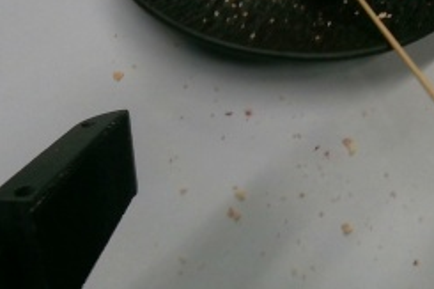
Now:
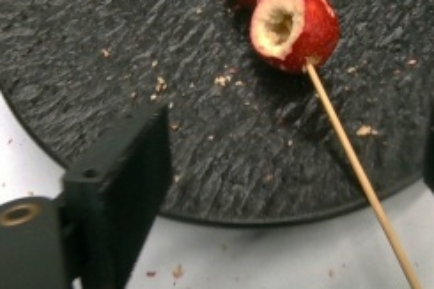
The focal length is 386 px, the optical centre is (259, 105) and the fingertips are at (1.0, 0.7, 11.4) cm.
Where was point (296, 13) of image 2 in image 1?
out of view
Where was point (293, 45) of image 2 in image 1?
out of view
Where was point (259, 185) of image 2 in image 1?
[309, 41]
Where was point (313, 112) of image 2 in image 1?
[344, 9]
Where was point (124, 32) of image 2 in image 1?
out of view
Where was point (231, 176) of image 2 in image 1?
[289, 37]
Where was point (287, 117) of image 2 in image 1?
[326, 12]
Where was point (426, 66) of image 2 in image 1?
out of view
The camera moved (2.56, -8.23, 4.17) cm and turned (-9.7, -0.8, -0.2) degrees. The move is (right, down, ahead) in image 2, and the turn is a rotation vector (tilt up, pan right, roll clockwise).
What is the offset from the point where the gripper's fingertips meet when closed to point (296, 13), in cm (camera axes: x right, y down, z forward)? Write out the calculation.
Match in image 1: out of view, so can't triangulate
Depth by eye ≈ 13.0 cm
Right of the camera = (x - centre x) · depth / focal length = (296 - 259) · 13.0 / 386 = 1.2 cm
Down from the camera = (y - centre y) · depth / focal length = (13 - 105) · 13.0 / 386 = -3.1 cm
From the fingertips = (right, down, depth) - fingertips = (1.2, -3.1, 13.0) - (1.0, 0.7, 11.4) = (0.2, -3.8, 1.6) cm
Is that point where the fingertips would close? no
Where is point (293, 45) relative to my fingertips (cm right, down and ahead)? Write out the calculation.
Match in image 1: out of view, so can't triangulate
Depth by eye ≈ 13.0 cm
Right of the camera = (x - centre x) · depth / focal length = (293 - 259) · 13.0 / 386 = 1.1 cm
Down from the camera = (y - centre y) · depth / focal length = (45 - 105) · 13.0 / 386 = -2.0 cm
From the fingertips = (right, down, depth) - fingertips = (1.1, -2.0, 13.0) - (1.0, 0.7, 11.4) = (0.1, -2.7, 1.6) cm
Is that point where the fingertips would close? no
